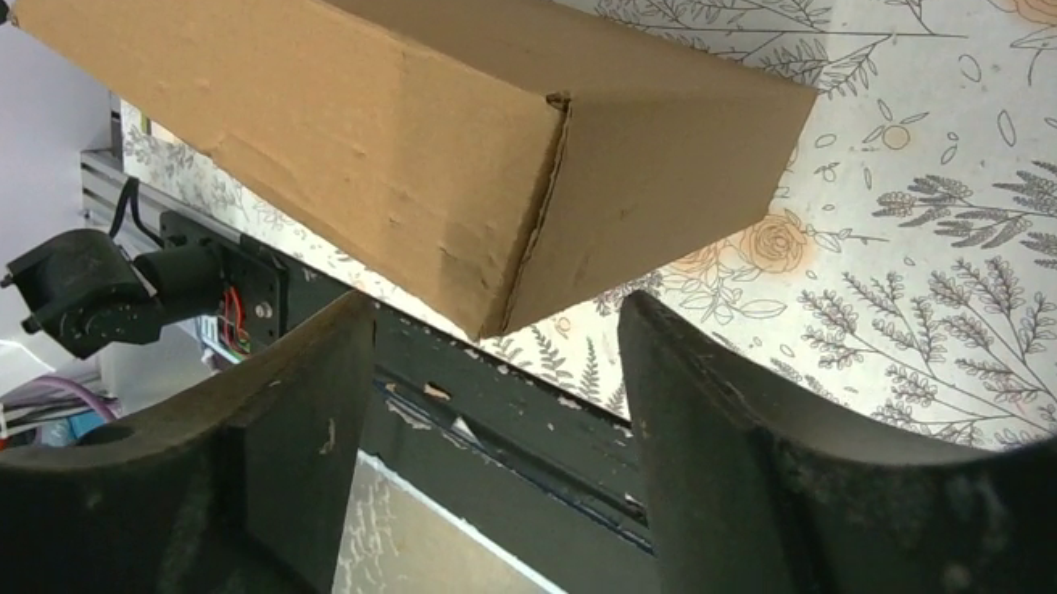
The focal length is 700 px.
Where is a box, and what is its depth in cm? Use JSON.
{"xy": [519, 150], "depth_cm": 15.1}
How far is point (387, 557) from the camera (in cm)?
51.8
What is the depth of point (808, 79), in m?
0.282
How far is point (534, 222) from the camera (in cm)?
15.3
